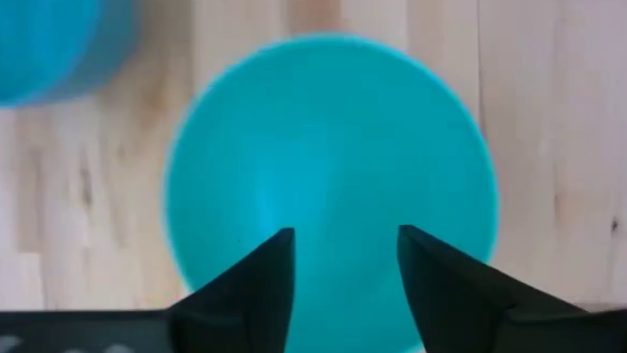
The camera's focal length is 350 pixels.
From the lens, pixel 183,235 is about 17 centimetres away.
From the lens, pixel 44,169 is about 29 centimetres away.
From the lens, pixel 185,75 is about 26 centimetres away.
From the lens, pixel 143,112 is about 27 centimetres away.
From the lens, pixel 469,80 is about 22 centimetres away.
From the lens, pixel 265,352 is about 7 centimetres away.
